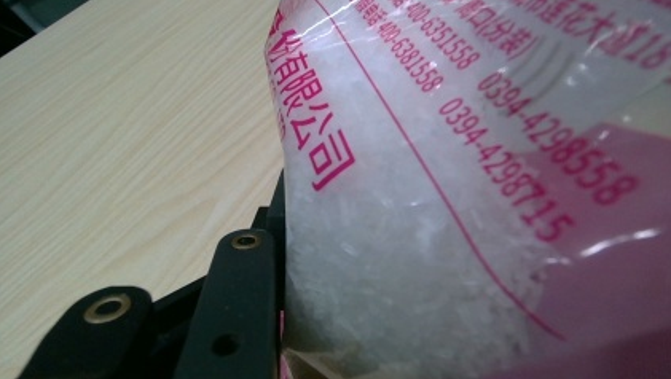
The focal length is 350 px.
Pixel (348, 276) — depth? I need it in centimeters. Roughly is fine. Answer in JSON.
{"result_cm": 7}

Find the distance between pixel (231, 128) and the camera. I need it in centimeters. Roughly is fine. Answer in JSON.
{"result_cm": 22}

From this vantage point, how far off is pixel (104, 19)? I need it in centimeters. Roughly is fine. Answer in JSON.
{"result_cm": 35}

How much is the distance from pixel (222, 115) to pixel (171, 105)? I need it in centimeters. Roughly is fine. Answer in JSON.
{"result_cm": 5}

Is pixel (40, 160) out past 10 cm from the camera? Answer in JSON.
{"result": true}

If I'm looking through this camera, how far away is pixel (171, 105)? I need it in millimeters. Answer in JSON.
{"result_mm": 243}

